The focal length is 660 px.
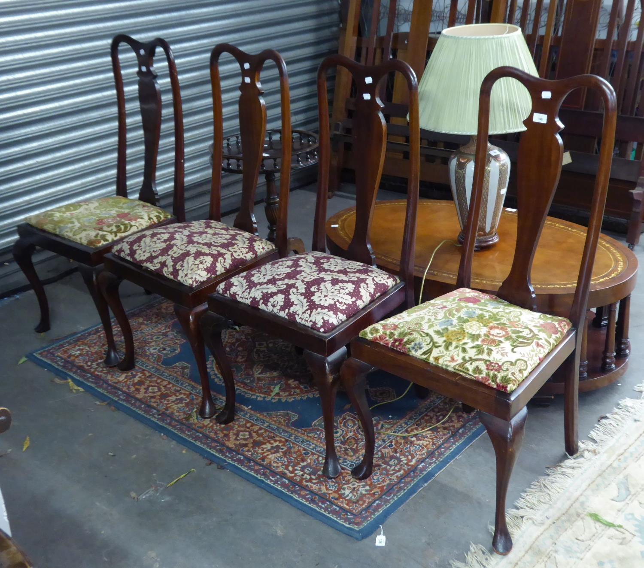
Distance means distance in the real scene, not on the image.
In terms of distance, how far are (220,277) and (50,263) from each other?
160cm

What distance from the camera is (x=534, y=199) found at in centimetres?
172

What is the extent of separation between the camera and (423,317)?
5.70 feet

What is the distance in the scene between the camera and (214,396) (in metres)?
2.33

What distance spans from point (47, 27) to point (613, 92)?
2534 mm

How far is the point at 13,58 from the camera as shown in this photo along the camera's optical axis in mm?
2920

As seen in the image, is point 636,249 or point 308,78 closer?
point 636,249

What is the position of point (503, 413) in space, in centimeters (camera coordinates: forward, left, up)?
(152, -42, -30)

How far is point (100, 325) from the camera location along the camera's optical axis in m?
2.82

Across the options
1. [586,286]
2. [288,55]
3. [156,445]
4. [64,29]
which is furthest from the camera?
[288,55]

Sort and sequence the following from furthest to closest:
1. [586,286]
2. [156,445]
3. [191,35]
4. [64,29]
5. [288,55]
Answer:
[288,55]
[191,35]
[64,29]
[156,445]
[586,286]

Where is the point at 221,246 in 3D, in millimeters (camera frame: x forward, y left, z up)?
(2174, 332, 123)

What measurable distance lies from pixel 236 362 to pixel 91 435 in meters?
0.59

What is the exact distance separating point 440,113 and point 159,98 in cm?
106

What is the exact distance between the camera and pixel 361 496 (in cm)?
184

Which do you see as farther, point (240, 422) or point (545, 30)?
point (545, 30)

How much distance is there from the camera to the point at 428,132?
13.2 ft

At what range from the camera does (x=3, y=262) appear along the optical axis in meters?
3.09

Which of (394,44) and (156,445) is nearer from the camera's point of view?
(156,445)

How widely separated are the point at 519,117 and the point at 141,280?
1349 millimetres

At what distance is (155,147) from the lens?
2584 mm

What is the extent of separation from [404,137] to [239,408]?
2.53 m

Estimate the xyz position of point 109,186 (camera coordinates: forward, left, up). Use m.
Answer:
(3.47, 1.12, 0.51)
